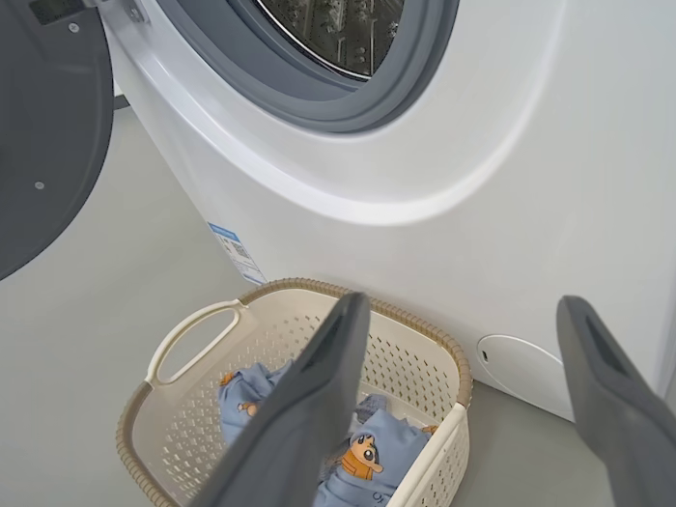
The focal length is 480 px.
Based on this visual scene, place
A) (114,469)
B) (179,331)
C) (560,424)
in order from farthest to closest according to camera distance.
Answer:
(114,469)
(179,331)
(560,424)

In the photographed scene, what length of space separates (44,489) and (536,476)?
50.2 cm

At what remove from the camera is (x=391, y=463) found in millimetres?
337

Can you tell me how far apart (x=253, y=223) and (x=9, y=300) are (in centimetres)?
54.5

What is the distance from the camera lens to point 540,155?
23.9 centimetres

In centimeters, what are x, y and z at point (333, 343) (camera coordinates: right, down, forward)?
(0.0, 1.6, 8.8)

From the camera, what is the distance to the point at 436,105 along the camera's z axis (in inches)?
11.45

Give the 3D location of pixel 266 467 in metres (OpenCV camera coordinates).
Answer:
(-0.009, 0.028, 0.067)

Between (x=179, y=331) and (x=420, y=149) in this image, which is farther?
(x=179, y=331)

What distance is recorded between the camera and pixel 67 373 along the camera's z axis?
28.33 inches

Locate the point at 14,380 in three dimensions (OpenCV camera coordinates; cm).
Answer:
(-42.3, 16.9, 73.7)

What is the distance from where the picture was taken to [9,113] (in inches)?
17.84

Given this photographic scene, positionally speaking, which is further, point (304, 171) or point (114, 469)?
point (114, 469)

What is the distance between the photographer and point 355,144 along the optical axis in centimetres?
37.4

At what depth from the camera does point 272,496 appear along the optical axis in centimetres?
6.4

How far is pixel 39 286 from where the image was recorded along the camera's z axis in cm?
90.9

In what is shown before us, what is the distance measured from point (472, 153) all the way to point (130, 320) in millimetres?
632

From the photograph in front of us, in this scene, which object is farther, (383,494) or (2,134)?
(2,134)

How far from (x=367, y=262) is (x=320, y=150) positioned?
0.361ft

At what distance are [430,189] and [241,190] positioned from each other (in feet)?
0.826

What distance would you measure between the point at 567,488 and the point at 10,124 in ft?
1.853

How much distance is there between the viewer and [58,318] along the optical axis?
2.716ft

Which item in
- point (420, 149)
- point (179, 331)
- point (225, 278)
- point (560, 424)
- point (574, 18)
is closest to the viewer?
point (574, 18)
